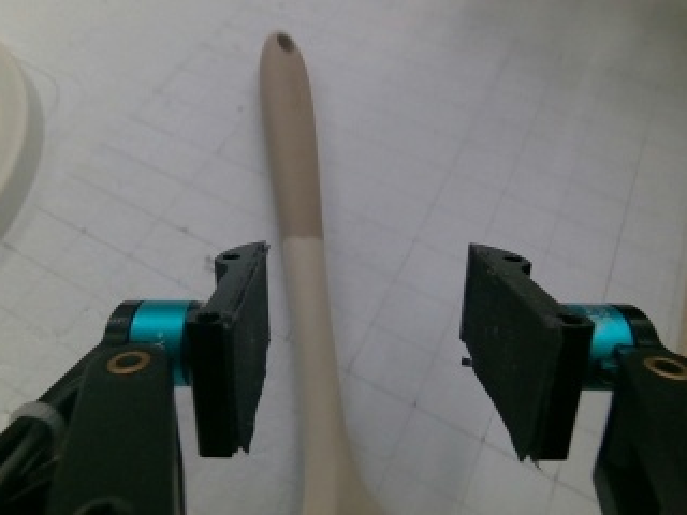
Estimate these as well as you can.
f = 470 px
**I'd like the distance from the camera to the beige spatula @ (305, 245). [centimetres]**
18.0 cm

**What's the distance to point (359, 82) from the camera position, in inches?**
9.0 in

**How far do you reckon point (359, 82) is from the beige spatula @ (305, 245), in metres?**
0.097 m

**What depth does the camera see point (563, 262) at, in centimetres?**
18.4 cm

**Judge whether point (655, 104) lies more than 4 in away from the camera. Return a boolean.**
true

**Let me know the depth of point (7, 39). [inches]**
9.3 in

